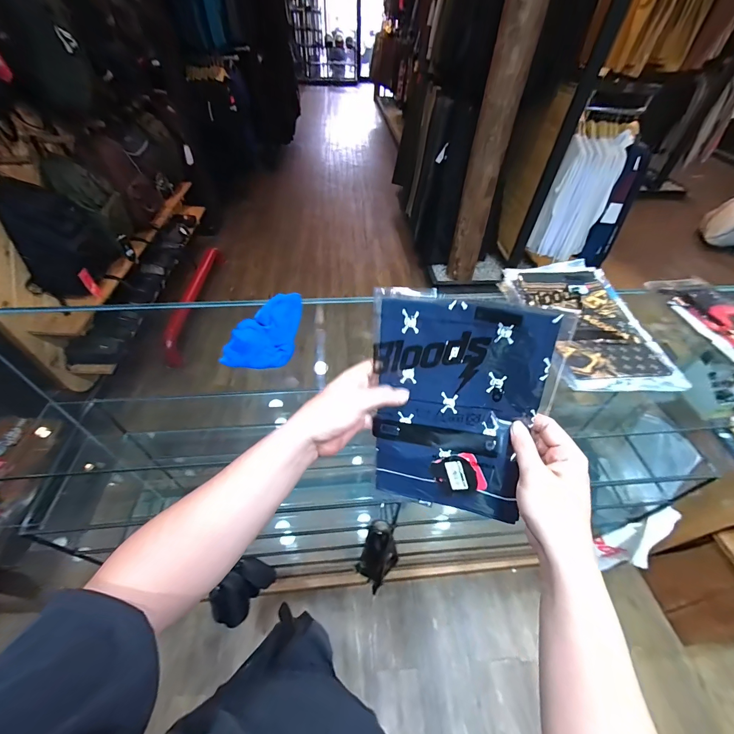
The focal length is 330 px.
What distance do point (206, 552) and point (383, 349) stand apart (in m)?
0.30

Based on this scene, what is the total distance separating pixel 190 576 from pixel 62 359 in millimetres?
2215

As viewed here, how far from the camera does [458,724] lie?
123.2cm

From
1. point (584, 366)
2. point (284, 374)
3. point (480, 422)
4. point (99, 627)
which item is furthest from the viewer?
point (284, 374)

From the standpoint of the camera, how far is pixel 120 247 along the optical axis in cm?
200.2

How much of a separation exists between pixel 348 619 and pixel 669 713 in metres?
1.20

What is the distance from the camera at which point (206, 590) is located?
1.209ft

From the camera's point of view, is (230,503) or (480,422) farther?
(480,422)

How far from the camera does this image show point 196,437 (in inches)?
54.85

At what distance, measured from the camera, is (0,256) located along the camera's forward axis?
59.20 inches

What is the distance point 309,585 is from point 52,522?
97.0 cm

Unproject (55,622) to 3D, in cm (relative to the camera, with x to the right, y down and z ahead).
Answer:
(-27.5, 22.5, 29.2)

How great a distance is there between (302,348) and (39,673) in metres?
2.33

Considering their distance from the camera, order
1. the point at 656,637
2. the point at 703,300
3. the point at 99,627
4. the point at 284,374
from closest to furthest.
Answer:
the point at 99,627 < the point at 703,300 < the point at 656,637 < the point at 284,374

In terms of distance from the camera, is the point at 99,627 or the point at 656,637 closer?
the point at 99,627

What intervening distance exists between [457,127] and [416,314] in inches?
99.77

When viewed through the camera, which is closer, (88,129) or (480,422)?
(480,422)

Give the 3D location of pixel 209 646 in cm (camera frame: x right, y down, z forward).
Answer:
(-64.2, 113.9, 134.8)

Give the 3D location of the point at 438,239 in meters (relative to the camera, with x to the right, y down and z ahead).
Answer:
(0.587, -1.053, 2.731)

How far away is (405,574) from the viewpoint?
144.9 cm

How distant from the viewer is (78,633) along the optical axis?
280mm

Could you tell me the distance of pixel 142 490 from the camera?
4.158ft

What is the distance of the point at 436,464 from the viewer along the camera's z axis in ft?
1.44
